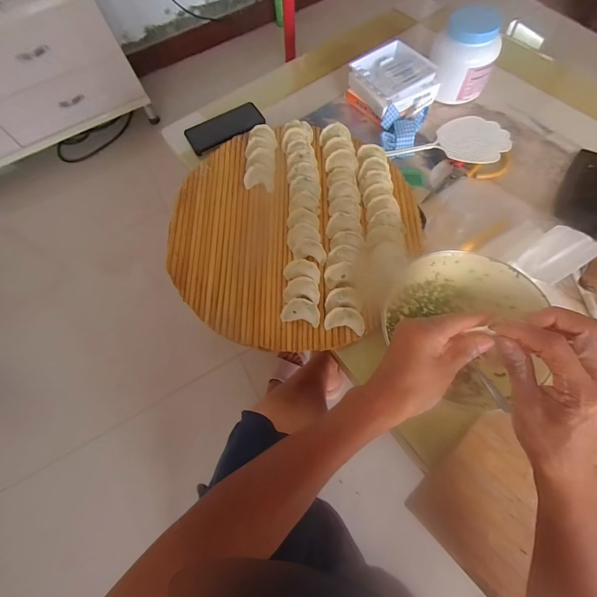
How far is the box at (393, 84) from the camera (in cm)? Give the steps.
Endpoints: (347, 84), (439, 84)
Real span ≈ 18.7 cm
Span in the image = 439 − 347 = 92 px
Focal length ≈ 300 px
Distance = focal length × real span ÷ span in the image = 300 × 18.7 ÷ 92 = 61.0 cm
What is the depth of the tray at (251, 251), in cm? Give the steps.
Endpoints: (167, 242), (422, 242)
Real span ≈ 42.6 cm
Span in the image = 422 − 167 = 255 px
Distance = focal length × real span ÷ span in the image = 300 × 42.6 ÷ 255 = 50.1 cm
